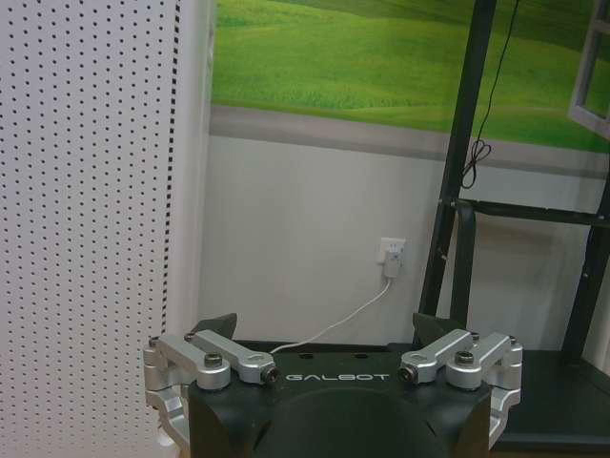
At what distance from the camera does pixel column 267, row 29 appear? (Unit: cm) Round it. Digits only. 100
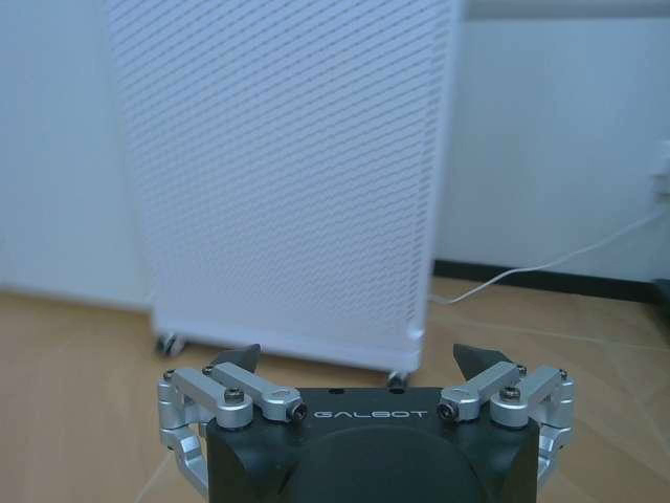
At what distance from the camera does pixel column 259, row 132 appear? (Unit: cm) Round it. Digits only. 63
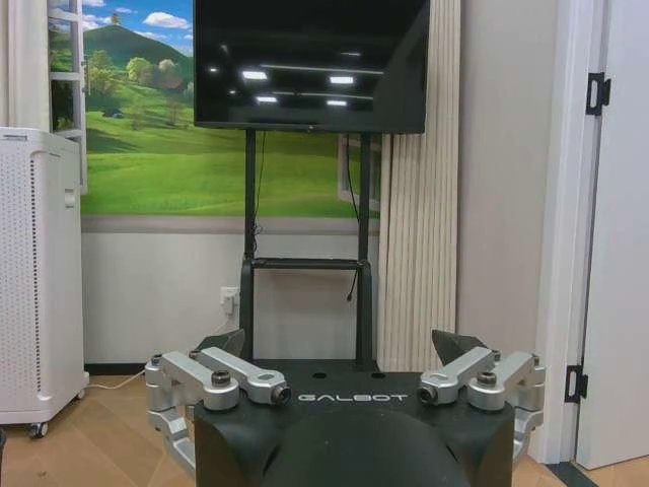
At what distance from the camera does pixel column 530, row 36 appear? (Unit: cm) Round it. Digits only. 134
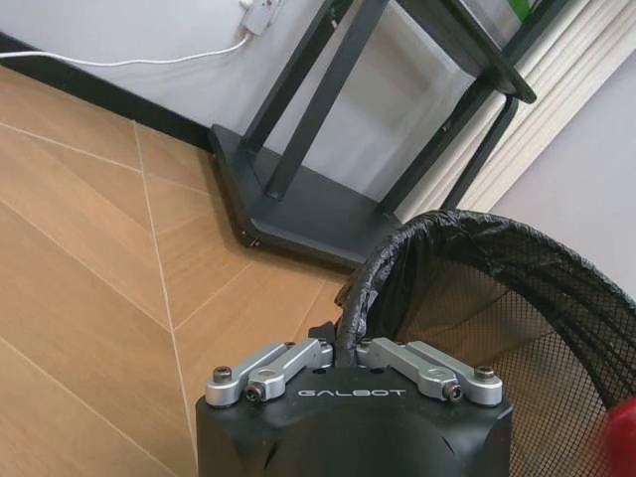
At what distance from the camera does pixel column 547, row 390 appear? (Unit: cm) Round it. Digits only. 25
